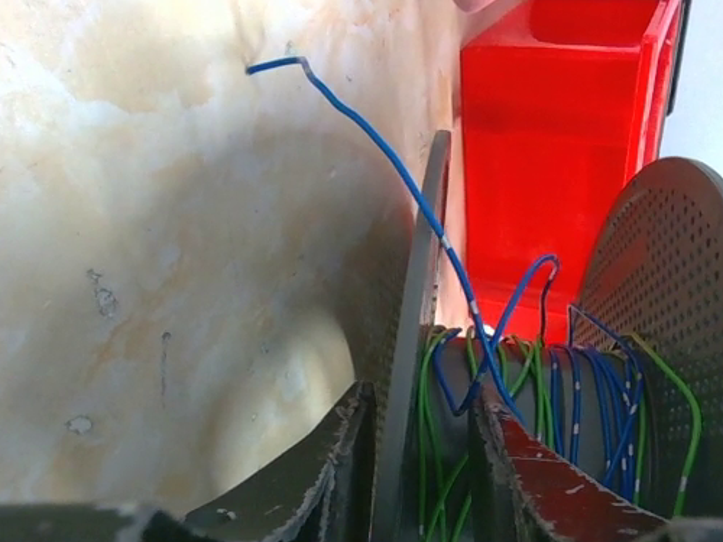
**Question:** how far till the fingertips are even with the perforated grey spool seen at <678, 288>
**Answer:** approximately 0.036m

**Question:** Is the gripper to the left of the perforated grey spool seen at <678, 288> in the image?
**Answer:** yes

